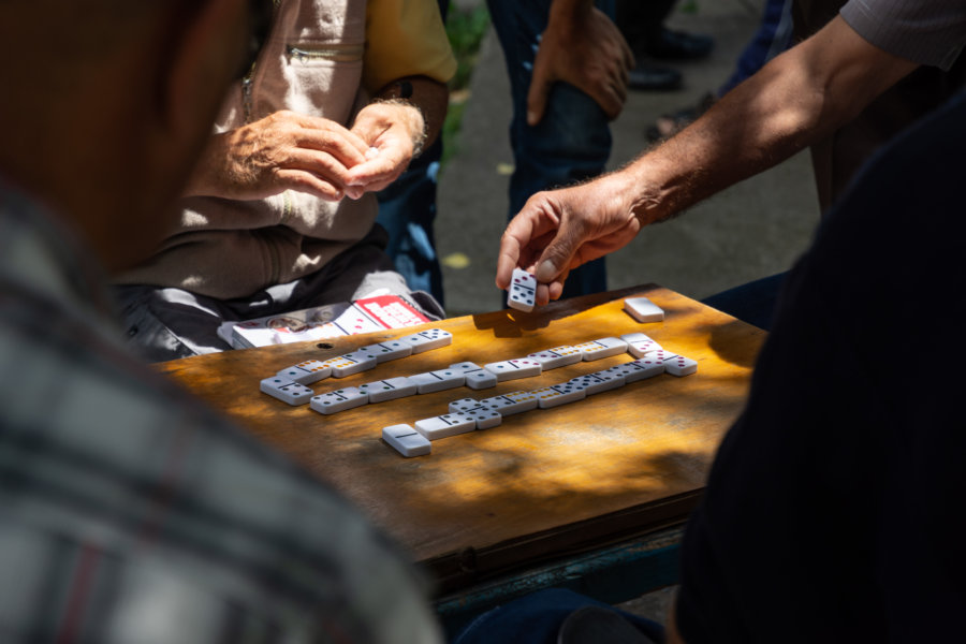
i need the depth for the shoe near x=678, y=119
(in metres) Leave out the unit.
Answer: 2.96
Given point x=964, y=385 and the single domino on table near x=445, y=425, return the one closer to the camera.
Answer: point x=964, y=385
What is the distance between the camera and point x=782, y=112? (in metres) Leave out the unit.
Answer: 1.54
Based on this photo, what's the distance between the shoe near x=678, y=119 and the single domino on table near x=445, y=425? (in metres) Leave out the unit.
Answer: 1.88
Point x=668, y=266 is how far from the camera? (in metres) Leave out the unit.
Answer: 2.54
